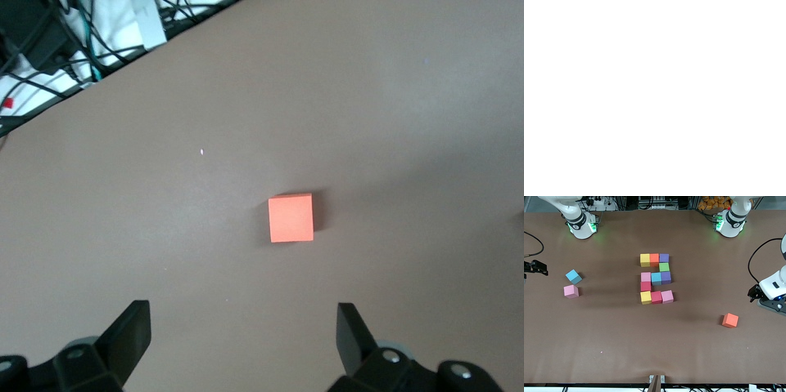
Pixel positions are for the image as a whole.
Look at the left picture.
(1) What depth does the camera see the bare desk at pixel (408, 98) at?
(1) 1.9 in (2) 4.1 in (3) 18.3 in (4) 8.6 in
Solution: 3
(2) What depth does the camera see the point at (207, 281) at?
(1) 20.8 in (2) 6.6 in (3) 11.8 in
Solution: 1
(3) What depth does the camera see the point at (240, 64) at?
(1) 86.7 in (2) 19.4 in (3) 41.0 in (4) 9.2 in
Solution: 2
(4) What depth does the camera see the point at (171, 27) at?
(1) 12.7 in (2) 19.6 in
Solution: 2
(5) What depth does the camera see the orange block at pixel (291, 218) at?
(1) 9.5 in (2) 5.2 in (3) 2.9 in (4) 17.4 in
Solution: 4
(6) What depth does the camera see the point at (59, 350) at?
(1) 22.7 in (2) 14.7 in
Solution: 1
